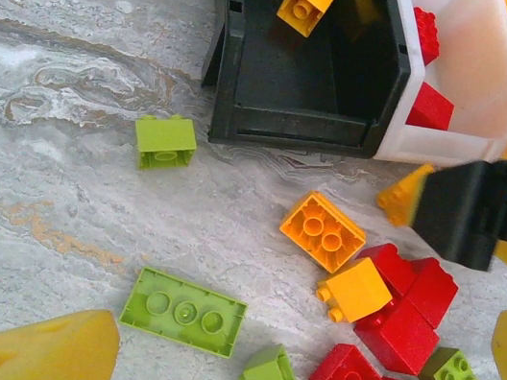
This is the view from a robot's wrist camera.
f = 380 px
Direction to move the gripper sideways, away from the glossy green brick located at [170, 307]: right.
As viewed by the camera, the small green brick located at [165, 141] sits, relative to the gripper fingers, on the left.
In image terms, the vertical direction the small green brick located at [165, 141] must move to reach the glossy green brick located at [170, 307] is down.
